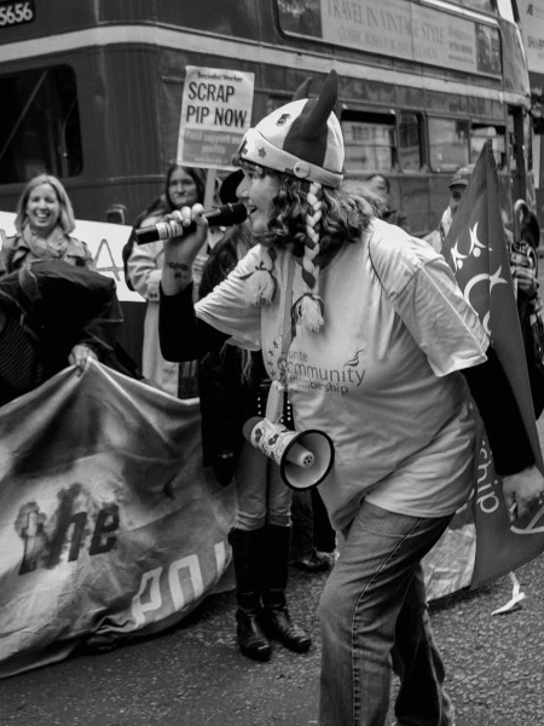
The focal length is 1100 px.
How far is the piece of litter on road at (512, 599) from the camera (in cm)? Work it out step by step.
Opposite edges: (514, 572), (495, 616)
True size ≈ 20.2 cm
Size in pixels = √((514 − 495)² + (616 − 572)²) = 48 px
Depth = focal length × true size ÷ size in pixels = 1100 × 20.2 ÷ 48 = 462.9 cm
